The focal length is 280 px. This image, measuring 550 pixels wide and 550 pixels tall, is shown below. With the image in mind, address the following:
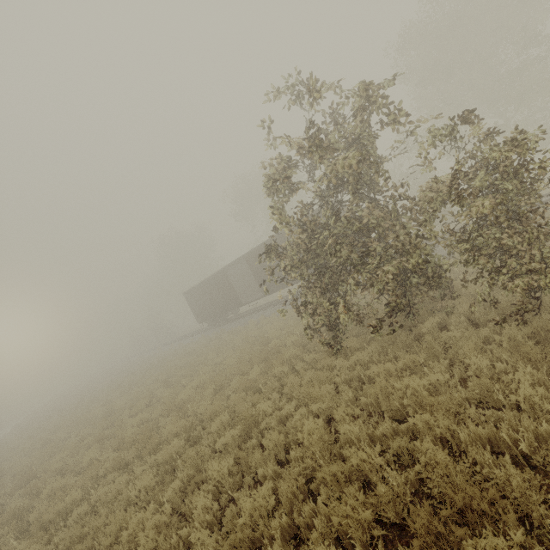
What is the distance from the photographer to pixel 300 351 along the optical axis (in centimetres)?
1020

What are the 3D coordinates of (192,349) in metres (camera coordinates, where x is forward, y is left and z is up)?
(25.73, 7.68, -6.96)

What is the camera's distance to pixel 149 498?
6.38 m

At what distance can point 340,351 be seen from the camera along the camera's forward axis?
26.7 feet

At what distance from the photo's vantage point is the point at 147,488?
6.57 m

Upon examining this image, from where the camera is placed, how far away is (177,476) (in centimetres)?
632

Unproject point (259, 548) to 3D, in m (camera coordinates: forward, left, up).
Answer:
(4.17, 0.24, -4.15)

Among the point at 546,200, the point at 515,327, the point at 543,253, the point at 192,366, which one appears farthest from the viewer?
the point at 192,366

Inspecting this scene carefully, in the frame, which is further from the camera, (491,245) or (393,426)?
(491,245)

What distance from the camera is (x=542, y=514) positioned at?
2.82 m

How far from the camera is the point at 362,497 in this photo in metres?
3.65

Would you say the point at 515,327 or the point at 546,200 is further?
the point at 546,200

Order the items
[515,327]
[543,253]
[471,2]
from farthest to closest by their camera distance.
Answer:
[471,2]
[515,327]
[543,253]

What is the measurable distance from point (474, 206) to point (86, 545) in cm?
1011

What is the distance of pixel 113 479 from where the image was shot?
8055 millimetres

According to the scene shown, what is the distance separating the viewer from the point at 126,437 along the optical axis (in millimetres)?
9500

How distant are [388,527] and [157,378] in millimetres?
18061

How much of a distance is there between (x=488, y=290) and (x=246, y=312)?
77.7ft

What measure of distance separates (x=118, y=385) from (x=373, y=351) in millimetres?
27017

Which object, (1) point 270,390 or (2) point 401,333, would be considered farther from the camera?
(1) point 270,390
